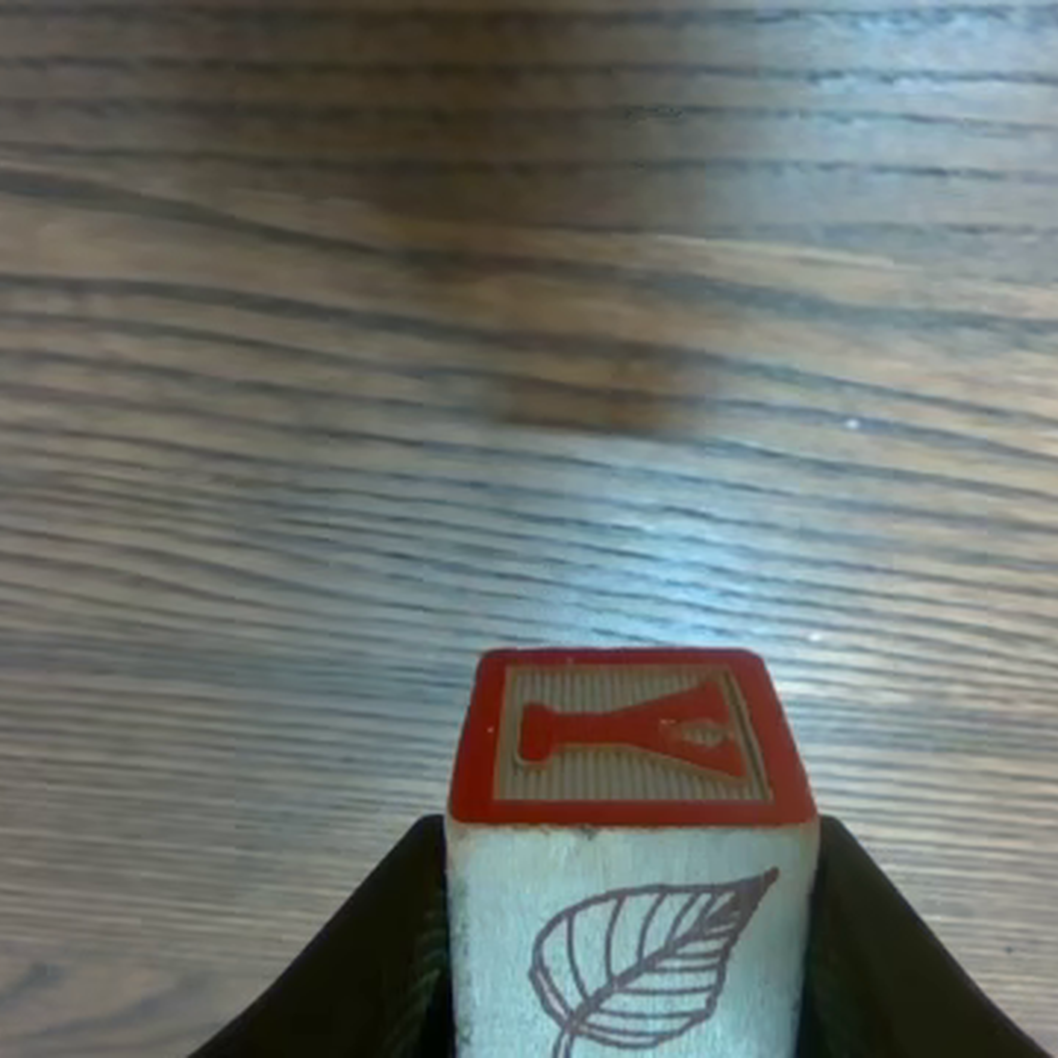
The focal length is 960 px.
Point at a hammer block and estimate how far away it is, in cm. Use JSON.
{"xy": [633, 824], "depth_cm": 7.5}
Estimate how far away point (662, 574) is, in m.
0.145
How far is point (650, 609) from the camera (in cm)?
14.9
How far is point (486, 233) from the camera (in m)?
0.118
